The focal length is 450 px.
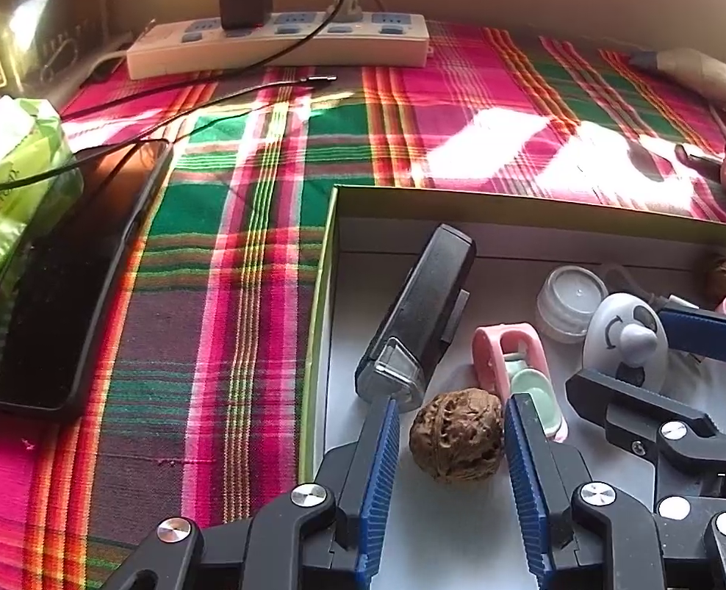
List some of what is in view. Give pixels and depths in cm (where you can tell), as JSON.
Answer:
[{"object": "power strip", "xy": [278, 42], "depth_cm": 30.7}, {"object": "shallow box", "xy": [333, 264]}, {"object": "black stapler", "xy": [422, 308], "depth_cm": 14.1}, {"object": "plaid cloth", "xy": [245, 264], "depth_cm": 18.9}]

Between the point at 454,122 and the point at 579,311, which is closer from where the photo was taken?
the point at 579,311

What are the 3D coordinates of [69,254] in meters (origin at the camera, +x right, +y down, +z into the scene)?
(-0.144, -0.019, 0.186)

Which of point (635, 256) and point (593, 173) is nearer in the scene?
point (635, 256)

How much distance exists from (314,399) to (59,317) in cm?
12.3

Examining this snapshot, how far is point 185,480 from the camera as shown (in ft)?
0.435

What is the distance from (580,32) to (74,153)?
0.520m

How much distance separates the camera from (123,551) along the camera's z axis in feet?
0.380

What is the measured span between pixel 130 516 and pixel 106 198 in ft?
0.515

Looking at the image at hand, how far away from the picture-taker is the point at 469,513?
4.90 inches

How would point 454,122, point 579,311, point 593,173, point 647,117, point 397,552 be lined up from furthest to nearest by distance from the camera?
point 647,117 → point 454,122 → point 593,173 → point 579,311 → point 397,552

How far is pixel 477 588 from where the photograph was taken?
0.360 feet

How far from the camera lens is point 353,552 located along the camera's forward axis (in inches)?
2.81

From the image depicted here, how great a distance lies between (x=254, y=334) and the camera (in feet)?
0.554

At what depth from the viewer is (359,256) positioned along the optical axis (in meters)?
0.189

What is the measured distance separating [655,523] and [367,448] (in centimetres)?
6.2

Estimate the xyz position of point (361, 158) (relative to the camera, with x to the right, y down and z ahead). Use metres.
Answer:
(-0.002, -0.073, 0.236)

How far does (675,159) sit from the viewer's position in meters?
0.265
